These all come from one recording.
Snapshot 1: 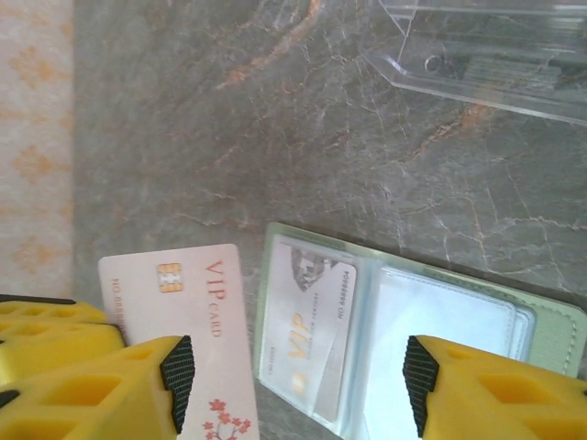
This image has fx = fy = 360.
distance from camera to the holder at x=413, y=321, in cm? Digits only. 15.5
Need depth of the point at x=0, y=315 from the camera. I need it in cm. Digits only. 13.9
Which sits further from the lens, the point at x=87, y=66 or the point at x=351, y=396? point at x=87, y=66
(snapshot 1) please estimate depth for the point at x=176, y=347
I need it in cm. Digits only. 8.3
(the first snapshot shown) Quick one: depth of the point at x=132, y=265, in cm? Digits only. 13.8
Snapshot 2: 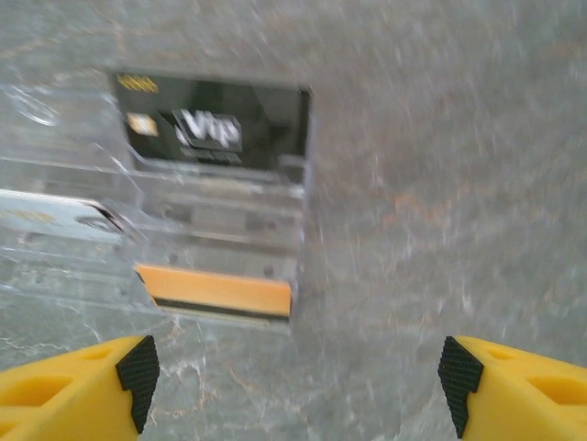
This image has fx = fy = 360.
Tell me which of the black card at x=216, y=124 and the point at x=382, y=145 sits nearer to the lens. black card at x=216, y=124
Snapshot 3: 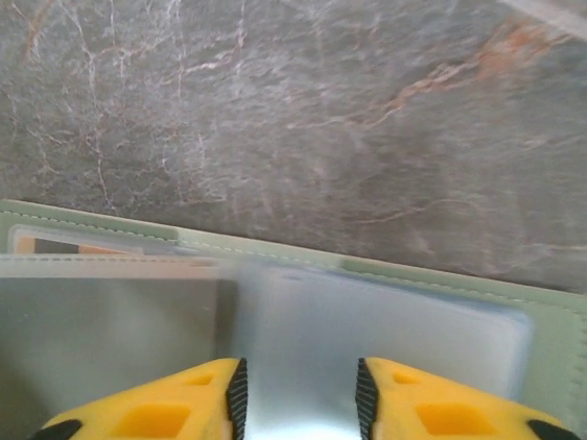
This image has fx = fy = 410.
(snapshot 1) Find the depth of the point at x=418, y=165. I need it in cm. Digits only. 16.0
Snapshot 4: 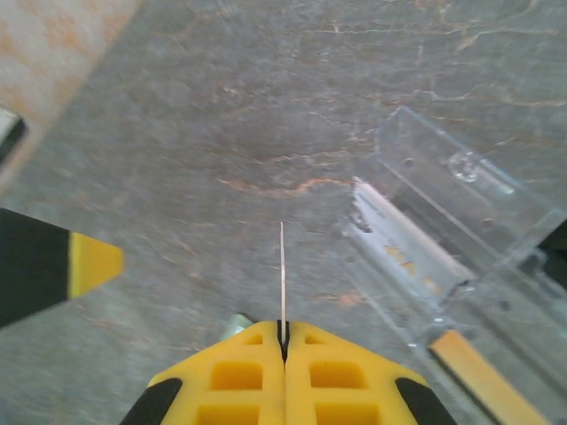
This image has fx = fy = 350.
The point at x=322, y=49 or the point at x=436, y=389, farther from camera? point at x=322, y=49
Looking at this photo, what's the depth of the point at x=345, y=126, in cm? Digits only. 33.9
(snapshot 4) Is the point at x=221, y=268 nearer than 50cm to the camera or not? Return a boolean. True
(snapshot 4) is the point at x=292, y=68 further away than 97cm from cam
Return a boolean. False
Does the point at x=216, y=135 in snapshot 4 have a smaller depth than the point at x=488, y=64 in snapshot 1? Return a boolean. False
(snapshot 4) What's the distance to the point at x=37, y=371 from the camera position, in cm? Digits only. 38.3
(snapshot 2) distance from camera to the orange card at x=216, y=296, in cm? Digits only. 21.2
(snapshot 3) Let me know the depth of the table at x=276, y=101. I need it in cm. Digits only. 10.1
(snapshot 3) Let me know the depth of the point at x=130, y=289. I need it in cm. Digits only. 9.4
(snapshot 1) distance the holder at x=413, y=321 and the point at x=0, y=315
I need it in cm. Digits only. 16.7
